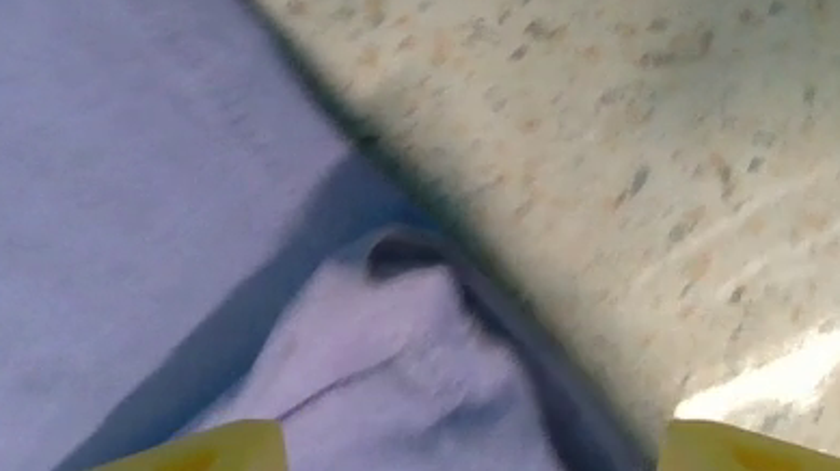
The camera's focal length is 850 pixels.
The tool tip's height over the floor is 50 mm.
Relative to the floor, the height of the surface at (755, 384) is 0 mm.
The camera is 118 mm above the floor.
